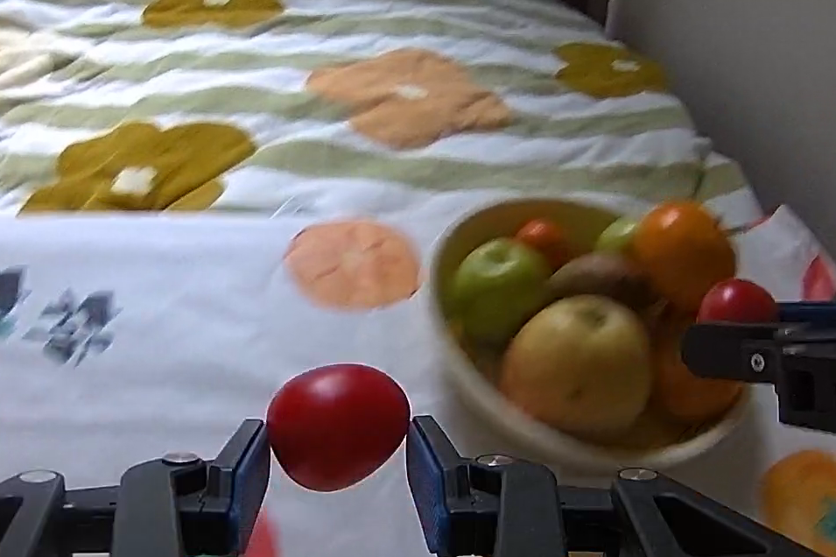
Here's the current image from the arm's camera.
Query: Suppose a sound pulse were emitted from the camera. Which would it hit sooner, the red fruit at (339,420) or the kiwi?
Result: The red fruit.
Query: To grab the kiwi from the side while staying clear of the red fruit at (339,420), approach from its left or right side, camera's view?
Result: Right.
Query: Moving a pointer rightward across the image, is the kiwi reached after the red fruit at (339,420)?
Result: Yes.
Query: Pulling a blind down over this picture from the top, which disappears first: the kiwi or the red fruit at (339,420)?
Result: The kiwi.
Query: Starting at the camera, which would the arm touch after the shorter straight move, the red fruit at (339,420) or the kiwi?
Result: The red fruit.
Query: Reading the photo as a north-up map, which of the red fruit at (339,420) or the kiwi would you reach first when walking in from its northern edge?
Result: The kiwi.
